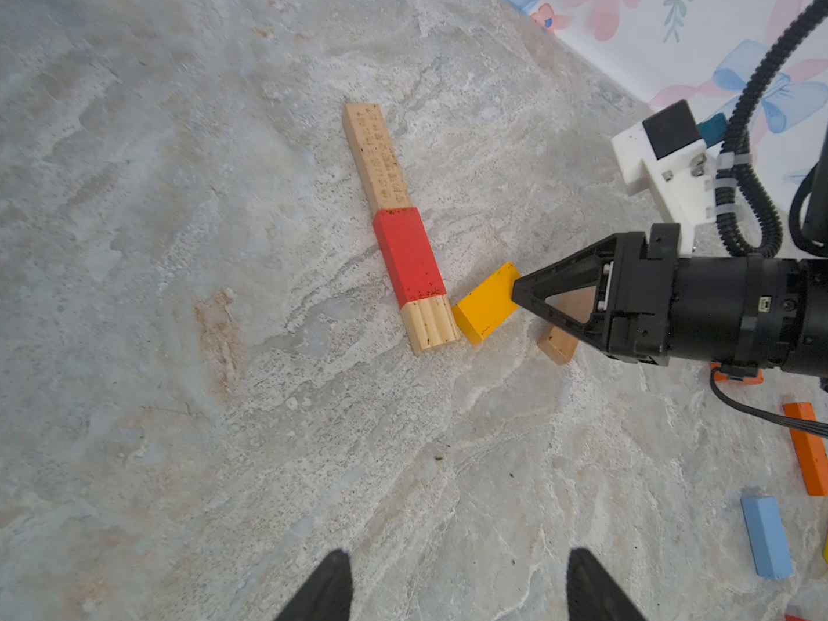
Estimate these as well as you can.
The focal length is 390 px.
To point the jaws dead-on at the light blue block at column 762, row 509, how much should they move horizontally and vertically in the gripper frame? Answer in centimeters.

Right 26.3 cm, down 18.8 cm

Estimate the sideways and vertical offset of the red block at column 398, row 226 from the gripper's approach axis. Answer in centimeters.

Left 4.1 cm, up 3.7 cm

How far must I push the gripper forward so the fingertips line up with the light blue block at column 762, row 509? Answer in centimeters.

18.0 cm

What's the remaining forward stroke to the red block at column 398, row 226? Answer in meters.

0.192 m

